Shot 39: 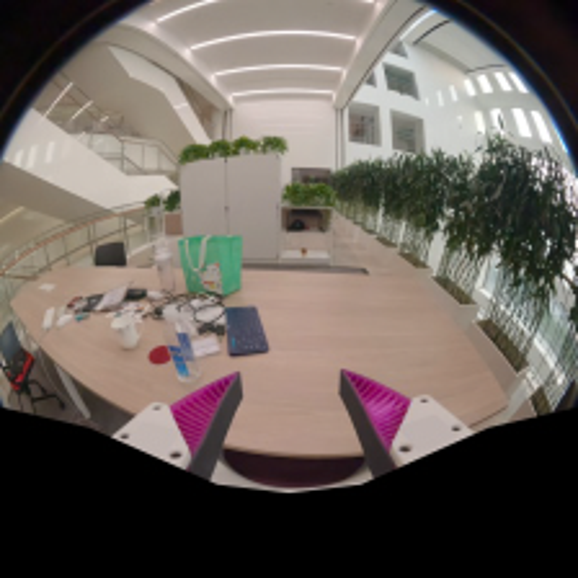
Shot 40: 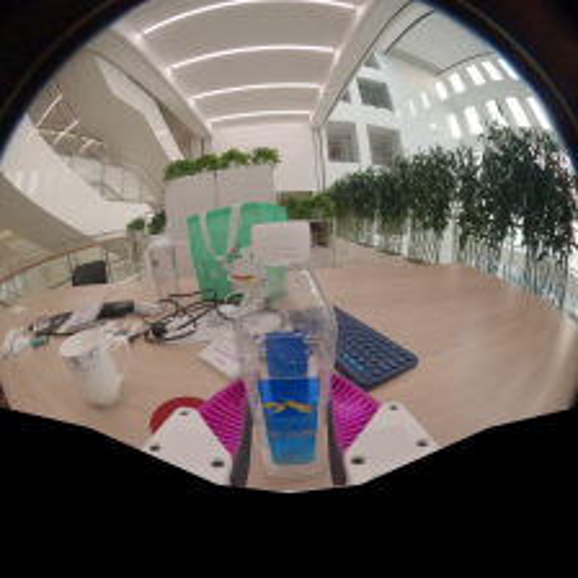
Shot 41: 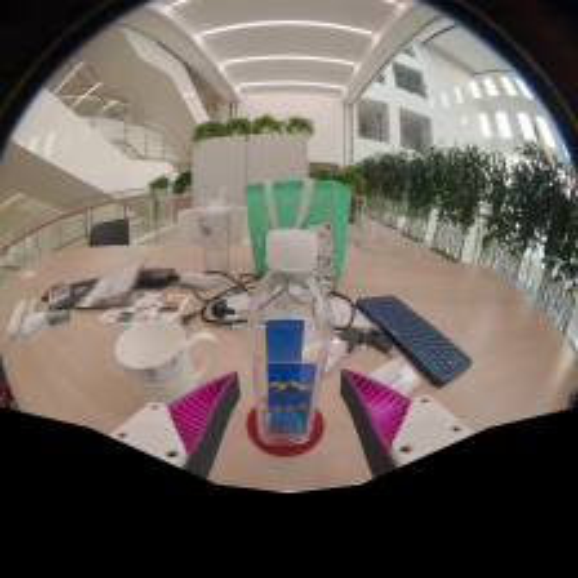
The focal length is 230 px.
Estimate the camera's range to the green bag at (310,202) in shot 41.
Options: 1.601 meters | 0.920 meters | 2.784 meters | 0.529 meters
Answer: 0.529 meters
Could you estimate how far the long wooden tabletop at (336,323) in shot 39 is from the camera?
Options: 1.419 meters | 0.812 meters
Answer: 0.812 meters
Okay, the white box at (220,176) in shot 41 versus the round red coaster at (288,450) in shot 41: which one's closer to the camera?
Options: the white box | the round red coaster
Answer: the round red coaster
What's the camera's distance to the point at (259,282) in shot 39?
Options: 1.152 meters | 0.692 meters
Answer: 1.152 meters
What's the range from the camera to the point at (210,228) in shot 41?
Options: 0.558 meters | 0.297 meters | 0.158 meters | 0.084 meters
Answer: 0.558 meters
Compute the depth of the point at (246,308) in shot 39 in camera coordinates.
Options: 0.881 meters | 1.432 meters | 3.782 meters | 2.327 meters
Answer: 0.881 meters
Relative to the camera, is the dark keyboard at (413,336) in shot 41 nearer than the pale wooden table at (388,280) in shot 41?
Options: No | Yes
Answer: Yes
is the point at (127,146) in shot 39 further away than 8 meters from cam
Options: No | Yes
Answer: No
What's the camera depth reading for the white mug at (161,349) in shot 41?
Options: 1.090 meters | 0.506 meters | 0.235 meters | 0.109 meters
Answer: 0.235 meters
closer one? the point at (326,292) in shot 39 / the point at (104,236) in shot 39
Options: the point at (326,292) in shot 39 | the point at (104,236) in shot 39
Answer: the point at (326,292) in shot 39
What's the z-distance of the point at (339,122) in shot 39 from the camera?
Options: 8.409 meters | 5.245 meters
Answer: 5.245 meters
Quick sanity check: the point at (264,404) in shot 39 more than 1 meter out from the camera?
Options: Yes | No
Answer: No
